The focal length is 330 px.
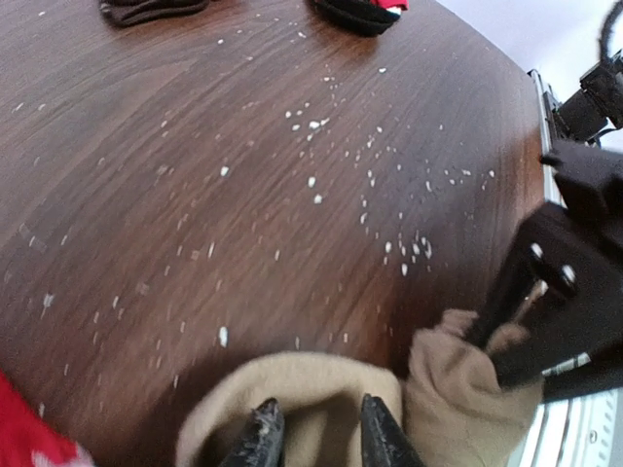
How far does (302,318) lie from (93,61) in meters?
0.18

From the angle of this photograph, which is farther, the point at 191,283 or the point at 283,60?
the point at 283,60

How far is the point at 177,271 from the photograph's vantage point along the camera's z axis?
11.4 cm

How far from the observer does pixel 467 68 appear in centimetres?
31.0

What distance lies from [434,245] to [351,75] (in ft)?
0.44

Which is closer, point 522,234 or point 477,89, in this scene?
point 522,234

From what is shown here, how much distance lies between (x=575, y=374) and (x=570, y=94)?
0.66 meters

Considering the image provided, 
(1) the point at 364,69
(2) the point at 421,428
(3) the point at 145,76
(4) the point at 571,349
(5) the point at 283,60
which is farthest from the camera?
(1) the point at 364,69

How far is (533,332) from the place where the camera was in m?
0.09

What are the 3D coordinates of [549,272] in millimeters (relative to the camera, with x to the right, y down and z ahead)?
(85, 11, 101)

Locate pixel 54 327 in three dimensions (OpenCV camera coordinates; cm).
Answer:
(-9.5, 3.0, 8.7)

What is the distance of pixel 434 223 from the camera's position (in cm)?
17.4

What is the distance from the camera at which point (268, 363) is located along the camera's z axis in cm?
9.2

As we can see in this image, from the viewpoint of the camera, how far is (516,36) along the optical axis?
44.2cm

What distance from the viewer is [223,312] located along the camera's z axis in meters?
0.11

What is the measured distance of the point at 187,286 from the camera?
0.11 meters

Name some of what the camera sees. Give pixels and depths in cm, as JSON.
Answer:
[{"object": "tan sock", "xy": [321, 384], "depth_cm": 9.2}]

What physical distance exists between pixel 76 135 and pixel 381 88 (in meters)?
0.20
